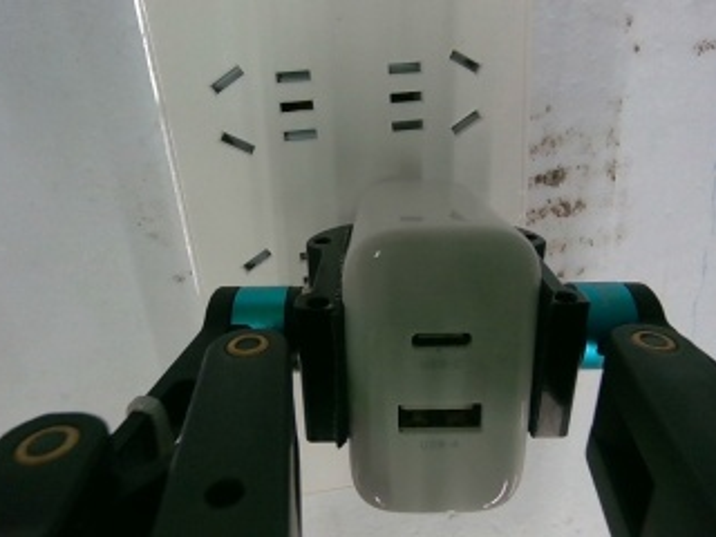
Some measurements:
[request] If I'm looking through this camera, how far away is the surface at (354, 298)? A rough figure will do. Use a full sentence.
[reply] From the viewpoint of this photo, the surface at (354, 298) is 3 inches away.
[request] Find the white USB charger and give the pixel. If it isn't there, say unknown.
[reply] (437, 379)
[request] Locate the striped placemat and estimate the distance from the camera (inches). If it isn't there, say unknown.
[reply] unknown
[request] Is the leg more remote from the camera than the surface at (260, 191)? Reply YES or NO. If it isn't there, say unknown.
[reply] unknown
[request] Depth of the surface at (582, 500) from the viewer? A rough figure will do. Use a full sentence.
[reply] The camera is separated from the surface at (582, 500) by 8 inches.
